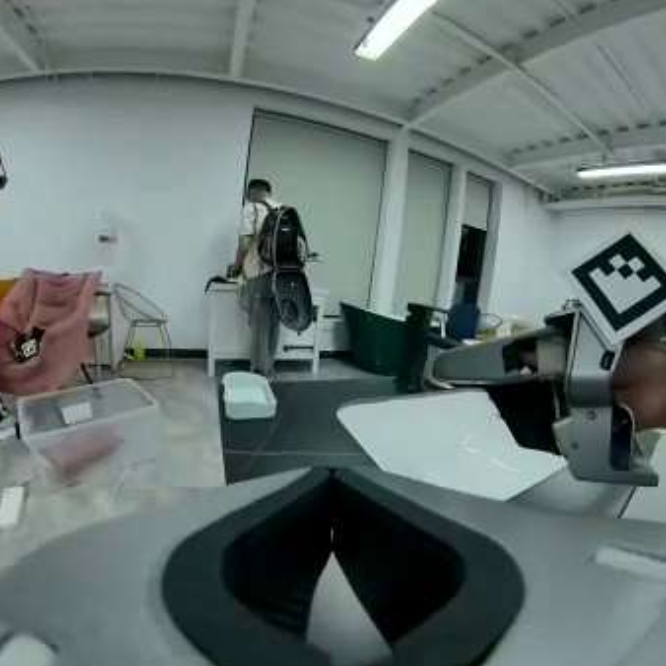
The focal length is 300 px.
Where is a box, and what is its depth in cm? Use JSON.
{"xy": [251, 395], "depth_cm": 44.9}
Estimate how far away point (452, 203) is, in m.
3.610
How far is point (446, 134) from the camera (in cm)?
306.2
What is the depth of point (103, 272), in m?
2.183
